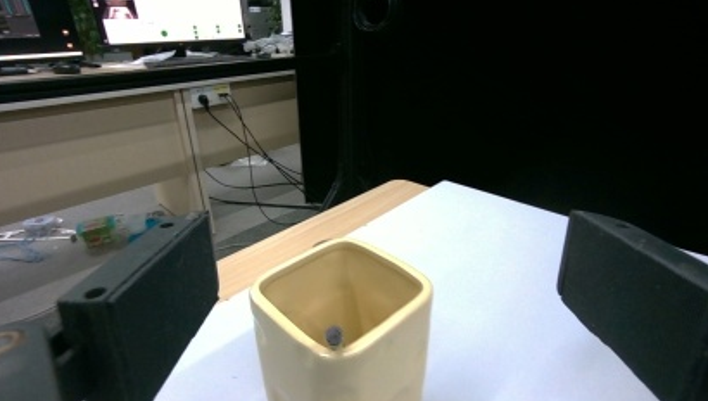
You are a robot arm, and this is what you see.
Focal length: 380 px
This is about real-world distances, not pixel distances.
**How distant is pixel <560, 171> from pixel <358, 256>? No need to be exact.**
about 1009 millimetres

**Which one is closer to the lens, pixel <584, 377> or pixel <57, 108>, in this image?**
pixel <584, 377>

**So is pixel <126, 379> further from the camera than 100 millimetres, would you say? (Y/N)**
N

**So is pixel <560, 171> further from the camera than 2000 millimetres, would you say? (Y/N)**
N

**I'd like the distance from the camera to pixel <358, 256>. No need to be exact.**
about 258 millimetres

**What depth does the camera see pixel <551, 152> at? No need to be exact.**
about 1063 millimetres

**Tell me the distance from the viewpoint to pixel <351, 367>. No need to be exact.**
about 178 millimetres

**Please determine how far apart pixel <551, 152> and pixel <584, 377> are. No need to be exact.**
about 908 millimetres

